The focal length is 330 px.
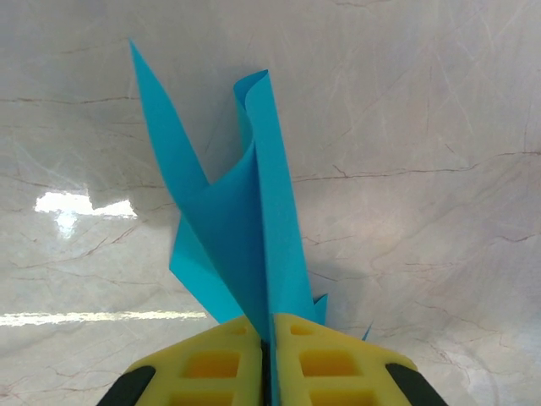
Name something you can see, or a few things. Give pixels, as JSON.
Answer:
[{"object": "paper", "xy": [245, 236]}]

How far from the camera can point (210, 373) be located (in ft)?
0.230

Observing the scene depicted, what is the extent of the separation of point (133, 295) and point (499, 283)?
19.8 cm

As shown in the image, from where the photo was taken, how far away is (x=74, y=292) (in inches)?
4.31

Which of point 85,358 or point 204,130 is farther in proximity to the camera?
point 85,358

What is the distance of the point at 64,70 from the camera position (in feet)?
0.258

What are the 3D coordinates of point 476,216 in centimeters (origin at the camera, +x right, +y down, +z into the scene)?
(9.8, 0.6, 15.4)

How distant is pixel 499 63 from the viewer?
11.5 centimetres

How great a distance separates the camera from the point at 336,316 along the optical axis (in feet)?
0.521

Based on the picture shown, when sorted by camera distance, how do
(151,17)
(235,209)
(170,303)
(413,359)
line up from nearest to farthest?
(151,17)
(235,209)
(170,303)
(413,359)

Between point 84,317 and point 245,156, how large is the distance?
0.265 feet

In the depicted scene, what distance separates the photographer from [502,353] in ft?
0.802

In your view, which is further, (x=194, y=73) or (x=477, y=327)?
(x=477, y=327)

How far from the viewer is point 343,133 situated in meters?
0.110

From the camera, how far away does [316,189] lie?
118mm

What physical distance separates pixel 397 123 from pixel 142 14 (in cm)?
8.5

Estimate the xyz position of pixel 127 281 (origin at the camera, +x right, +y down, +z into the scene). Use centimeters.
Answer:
(-4.8, 2.6, 11.4)

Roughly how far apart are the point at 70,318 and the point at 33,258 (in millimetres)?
28
